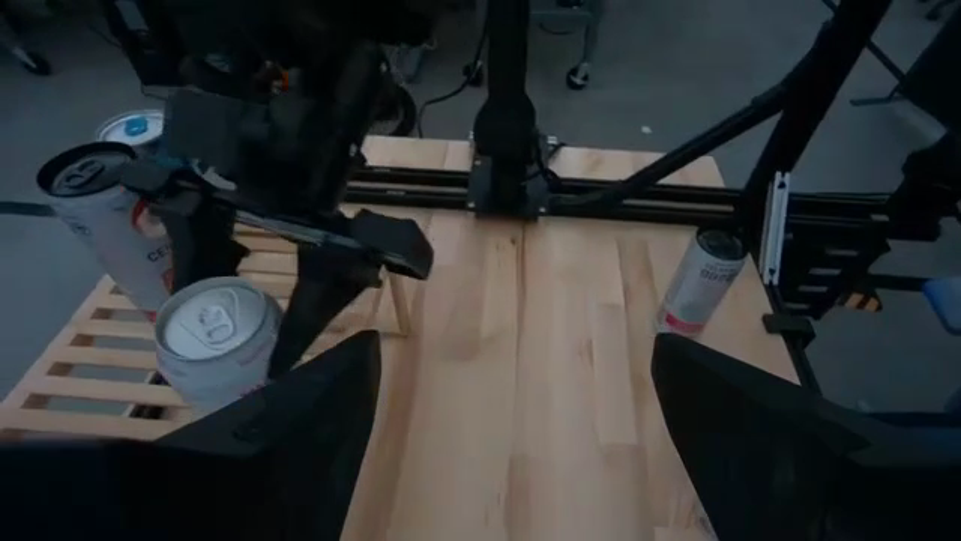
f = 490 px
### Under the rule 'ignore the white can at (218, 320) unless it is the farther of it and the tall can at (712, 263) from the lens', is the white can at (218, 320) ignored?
Yes

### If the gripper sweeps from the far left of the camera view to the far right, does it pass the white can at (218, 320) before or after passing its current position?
Before

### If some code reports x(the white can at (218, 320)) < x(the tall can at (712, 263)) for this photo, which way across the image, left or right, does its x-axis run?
Right

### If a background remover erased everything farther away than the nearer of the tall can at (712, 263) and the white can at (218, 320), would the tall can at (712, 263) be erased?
Yes

